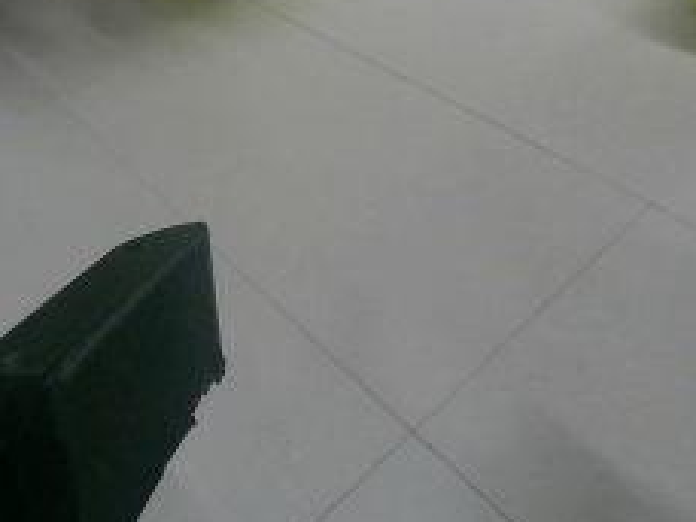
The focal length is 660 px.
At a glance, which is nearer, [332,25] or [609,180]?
[609,180]

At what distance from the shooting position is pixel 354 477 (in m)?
0.143

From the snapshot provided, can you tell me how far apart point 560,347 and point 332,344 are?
5.5cm

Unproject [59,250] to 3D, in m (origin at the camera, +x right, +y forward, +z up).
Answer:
(-0.084, 0.209, 0.004)

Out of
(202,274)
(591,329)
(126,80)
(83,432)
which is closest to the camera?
(83,432)

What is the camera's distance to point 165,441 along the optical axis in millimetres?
82

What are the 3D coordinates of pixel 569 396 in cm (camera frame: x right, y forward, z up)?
(5.0, 14.4, -3.0)

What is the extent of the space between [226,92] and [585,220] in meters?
0.142

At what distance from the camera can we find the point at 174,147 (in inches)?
9.15

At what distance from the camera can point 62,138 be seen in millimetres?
248

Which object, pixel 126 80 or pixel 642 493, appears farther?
pixel 126 80

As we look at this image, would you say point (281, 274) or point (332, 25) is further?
point (332, 25)

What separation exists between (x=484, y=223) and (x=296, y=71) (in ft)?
0.355

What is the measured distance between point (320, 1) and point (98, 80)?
0.096 metres

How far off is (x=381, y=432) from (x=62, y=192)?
0.140 meters

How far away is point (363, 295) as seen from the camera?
0.175 metres

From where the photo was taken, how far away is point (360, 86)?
239 mm

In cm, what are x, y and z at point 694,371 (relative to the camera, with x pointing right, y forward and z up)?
(7.8, 14.1, -2.5)

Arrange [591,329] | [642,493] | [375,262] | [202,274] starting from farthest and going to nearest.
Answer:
[375,262]
[591,329]
[642,493]
[202,274]

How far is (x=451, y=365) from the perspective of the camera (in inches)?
6.14

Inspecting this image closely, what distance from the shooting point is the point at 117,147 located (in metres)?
0.238

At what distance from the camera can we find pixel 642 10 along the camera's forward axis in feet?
0.791

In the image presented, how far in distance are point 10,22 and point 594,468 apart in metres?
0.311
